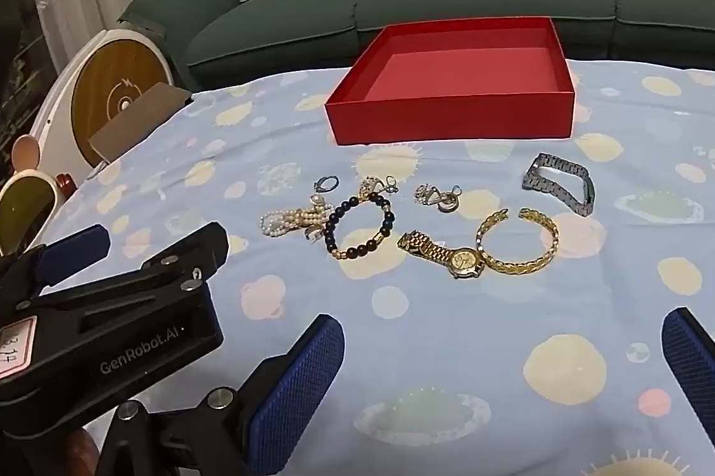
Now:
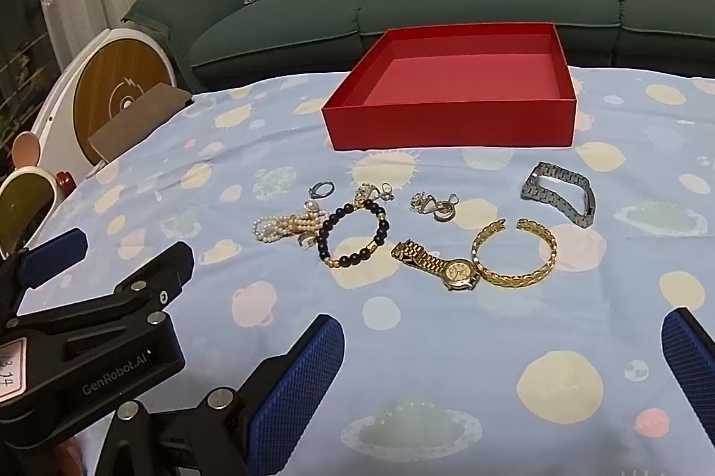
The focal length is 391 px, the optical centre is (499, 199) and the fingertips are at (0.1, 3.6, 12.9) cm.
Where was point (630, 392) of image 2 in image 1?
[632, 374]
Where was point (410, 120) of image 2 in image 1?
[411, 114]
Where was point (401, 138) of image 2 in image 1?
[403, 132]
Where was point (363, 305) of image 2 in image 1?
[371, 295]
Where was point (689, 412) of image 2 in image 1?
[689, 409]
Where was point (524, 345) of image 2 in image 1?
[529, 329]
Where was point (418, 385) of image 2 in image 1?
[426, 371]
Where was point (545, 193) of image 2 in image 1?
[546, 184]
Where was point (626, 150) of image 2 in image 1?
[623, 141]
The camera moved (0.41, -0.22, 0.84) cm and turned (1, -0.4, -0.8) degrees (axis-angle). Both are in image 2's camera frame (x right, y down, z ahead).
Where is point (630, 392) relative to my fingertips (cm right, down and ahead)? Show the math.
Same point in image 1: (632, 374)
Lens distortion: too large to triangulate
Depth ≈ 18.9 cm
Right of the camera ≈ 7.3 cm
Down from the camera ≈ 10.7 cm
From the fingertips = (right, down, depth) - fingertips = (7.3, 10.7, 18.9) - (0.1, 3.6, 12.9) = (7.2, 7.1, 6.0) cm
Between the fingers? no
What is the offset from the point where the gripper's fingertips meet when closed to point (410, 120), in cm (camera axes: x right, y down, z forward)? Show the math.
Same point in image 1: (411, 114)
Lens distortion: small
Corrected for the turn = (411, 114) rotated by (-1, 0.4, 0.8) degrees = (415, 120)
Disparity in x = 415 - 410 = 5 px, too small to triangulate
Depth ≈ 34.7 cm
Right of the camera ≈ -8.2 cm
Down from the camera ≈ -7.2 cm
From the fingertips = (right, down, depth) - fingertips = (-8.2, -7.2, 34.7) - (0.1, 3.6, 12.9) = (-8.3, -10.8, 21.8) cm
Between the fingers? no
